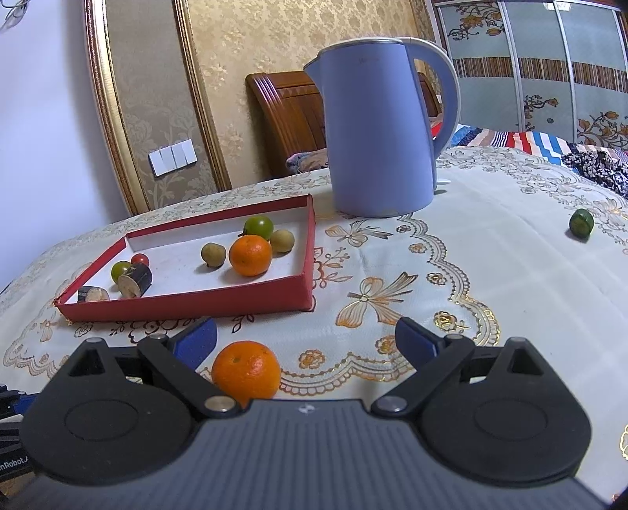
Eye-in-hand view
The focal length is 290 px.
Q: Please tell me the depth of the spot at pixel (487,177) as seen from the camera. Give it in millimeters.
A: Approximately 431 millimeters.
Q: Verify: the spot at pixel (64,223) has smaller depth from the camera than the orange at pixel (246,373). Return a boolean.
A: False
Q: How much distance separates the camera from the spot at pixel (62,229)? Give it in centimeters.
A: The depth is 79.4 centimeters.
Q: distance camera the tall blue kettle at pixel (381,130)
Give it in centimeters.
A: Around 33.2 centimeters.
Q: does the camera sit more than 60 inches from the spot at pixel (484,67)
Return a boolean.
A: True
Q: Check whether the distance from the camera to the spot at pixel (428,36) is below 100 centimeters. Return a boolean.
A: False
